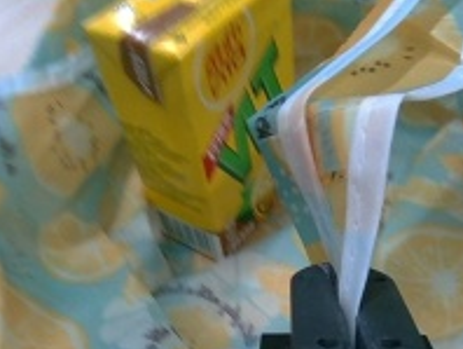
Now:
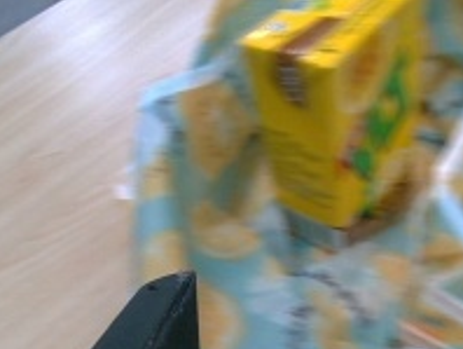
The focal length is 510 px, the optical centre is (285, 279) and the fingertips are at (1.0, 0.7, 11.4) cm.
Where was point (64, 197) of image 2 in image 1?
out of view
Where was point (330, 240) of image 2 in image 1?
[212, 247]
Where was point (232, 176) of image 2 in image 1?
[99, 186]
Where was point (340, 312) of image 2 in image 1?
[224, 330]
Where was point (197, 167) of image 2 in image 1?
[41, 182]
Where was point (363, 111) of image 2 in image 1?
[227, 105]
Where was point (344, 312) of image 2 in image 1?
[228, 330]
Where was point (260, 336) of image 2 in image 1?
out of view
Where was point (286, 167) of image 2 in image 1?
[154, 167]
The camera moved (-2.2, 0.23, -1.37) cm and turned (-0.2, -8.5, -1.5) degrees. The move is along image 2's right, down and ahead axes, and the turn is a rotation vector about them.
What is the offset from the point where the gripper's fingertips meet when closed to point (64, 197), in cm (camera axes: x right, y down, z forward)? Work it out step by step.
Same point in image 1: out of view, so can't triangulate
Depth by eye ≈ 31.2 cm
Right of the camera = (x - centre x) · depth / focal length = (64 - 285) · 31.2 / 510 = -13.5 cm
Down from the camera = (y - centre y) · depth / focal length = (197 - 279) · 31.2 / 510 = -5.0 cm
Offset = (right, down, depth) - fingertips = (-13.5, -5.0, 31.2) - (1.0, 0.7, 11.4) = (-14.5, -5.7, 19.8) cm
Between the fingers? no
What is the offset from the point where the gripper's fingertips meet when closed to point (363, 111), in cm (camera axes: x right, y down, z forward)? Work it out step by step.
Same point in image 1: (227, 105)
Lens distortion: small
Corrected for the turn = (227, 105) rotated by (0.2, 8.5, 1.5) degrees = (307, 103)
Disparity in x = 307 - 363 = -56 px
Pixels from centre = 307 - 285 = 22 px
Depth = (focal length · move right - pixels from centre · move ahead) / disparity = (510 · (-2.2) - 22 · (-1.37)) / (-56) = (-1122 - (-30.14)) / (-56) = -1091.86 / (-56) = 19.5 cm
Right of the camera = (x - centre x) · depth / focal length = (363 - 285) · 19.5 / 510 = 3.0 cm
Down from the camera = (y - centre y) · depth / focal length = (111 - 279) · 19.5 / 510 = -6.4 cm
Offset = (right, down, depth) - fingertips = (3.0, -6.4, 19.5) - (1.0, 0.7, 11.4) = (2.0, -7.1, 8.1) cm
Between the fingers? no
